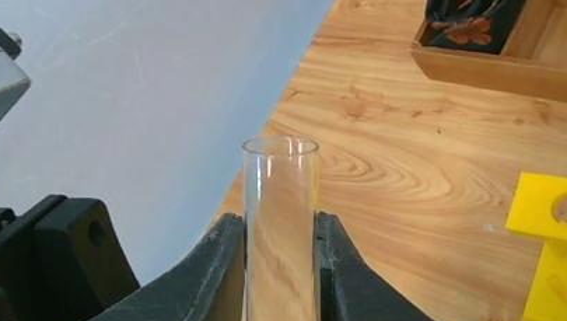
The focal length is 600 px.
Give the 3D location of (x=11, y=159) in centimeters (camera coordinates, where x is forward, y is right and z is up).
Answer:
(54.2, -24.0, 0.1)

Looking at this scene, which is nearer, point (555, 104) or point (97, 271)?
point (97, 271)

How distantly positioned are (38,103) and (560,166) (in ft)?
1.46

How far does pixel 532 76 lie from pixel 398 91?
143 mm

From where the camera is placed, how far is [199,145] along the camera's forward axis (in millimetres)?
674

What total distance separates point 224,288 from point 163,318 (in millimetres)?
28

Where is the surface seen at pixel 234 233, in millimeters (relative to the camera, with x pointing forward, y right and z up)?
(133, -11, -16)

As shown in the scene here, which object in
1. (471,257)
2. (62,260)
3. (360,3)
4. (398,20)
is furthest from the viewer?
(360,3)

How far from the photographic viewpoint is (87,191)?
0.59 metres

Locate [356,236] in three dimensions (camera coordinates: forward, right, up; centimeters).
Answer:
(53.3, 6.5, -6.7)

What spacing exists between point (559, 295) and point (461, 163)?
14.2 cm

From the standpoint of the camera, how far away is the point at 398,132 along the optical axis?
1.826 feet

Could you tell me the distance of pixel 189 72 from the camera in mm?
644

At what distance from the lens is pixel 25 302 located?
0.17m

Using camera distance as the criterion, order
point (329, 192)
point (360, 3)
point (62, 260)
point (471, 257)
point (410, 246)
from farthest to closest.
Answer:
point (360, 3) > point (329, 192) > point (410, 246) > point (471, 257) > point (62, 260)

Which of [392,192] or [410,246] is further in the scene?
[392,192]

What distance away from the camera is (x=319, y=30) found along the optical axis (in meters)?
0.69

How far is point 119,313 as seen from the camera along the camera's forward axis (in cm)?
8.9

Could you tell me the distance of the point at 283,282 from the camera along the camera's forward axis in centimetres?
12.9

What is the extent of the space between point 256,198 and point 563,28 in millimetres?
450

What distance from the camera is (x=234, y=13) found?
2.192 feet

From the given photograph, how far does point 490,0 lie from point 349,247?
0.44 m
